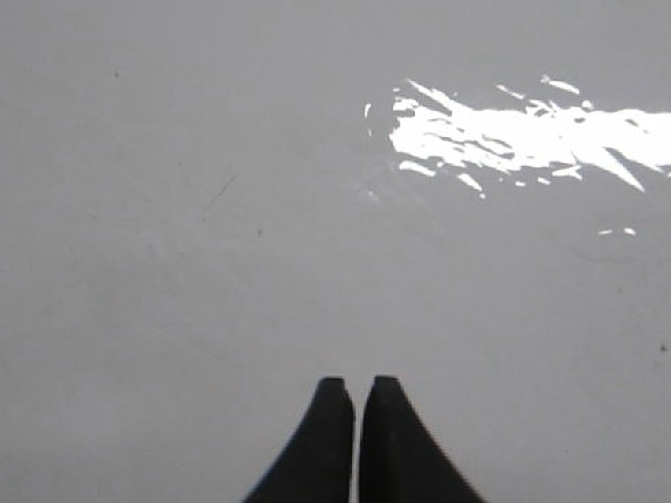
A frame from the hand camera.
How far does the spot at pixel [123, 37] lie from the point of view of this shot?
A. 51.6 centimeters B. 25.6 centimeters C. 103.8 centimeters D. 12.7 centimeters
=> B.
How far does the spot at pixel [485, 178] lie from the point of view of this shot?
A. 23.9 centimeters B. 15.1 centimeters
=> A.
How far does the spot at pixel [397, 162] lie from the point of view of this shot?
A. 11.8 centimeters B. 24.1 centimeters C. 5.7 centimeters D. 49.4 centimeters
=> B.
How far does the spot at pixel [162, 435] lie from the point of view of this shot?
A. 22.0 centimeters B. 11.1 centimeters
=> A.
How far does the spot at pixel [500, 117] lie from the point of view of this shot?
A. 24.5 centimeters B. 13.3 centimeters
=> A.
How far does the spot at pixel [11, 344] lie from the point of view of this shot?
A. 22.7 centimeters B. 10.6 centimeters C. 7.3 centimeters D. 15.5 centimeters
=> A.
